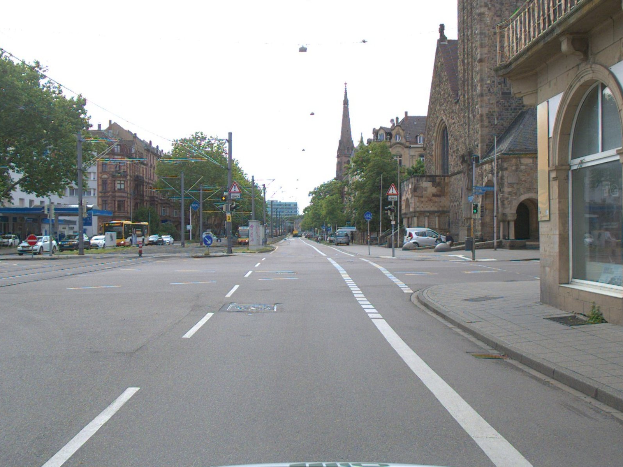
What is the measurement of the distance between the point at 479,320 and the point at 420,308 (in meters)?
2.31

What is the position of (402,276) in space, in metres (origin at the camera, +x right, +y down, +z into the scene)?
(3.16, 1.43, 21.74)

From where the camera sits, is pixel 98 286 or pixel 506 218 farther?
pixel 506 218

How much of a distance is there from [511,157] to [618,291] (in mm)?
39064

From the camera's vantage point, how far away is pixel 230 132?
40889 millimetres

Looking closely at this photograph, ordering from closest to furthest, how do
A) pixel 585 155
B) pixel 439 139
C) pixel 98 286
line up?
pixel 585 155 → pixel 98 286 → pixel 439 139

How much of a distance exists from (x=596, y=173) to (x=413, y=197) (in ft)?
165

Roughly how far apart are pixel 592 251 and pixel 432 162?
59.4m

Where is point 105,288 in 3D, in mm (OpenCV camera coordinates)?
(-5599, 1427, 17045)

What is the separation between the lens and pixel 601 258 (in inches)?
472

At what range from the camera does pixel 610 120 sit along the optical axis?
34.2 feet

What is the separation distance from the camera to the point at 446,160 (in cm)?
6660

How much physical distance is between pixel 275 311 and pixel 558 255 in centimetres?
561

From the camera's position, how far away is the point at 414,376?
7114 mm

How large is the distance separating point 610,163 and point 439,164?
60.0 meters

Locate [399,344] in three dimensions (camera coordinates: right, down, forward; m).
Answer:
(1.31, 1.58, 9.37)

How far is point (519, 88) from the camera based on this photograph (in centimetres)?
1326

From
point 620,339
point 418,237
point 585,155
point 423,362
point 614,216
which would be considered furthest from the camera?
point 418,237

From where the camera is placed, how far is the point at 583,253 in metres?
11.8

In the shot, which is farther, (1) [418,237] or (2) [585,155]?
(1) [418,237]

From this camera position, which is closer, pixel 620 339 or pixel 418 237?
pixel 620 339

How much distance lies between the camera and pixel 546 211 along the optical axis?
40.5 ft

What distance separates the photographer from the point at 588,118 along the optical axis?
1159cm
